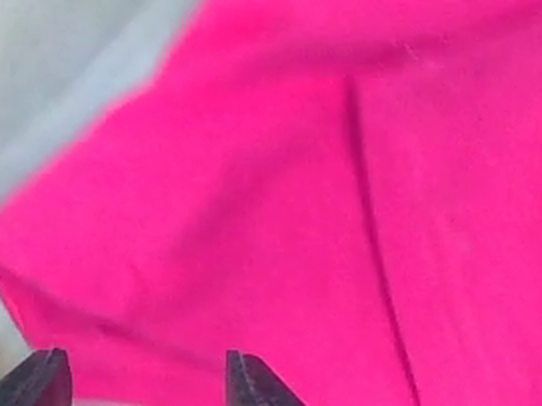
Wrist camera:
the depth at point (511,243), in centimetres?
25.7
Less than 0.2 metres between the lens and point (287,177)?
no
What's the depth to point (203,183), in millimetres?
256
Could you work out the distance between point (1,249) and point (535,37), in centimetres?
18.3
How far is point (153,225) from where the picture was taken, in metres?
0.259
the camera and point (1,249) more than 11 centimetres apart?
yes
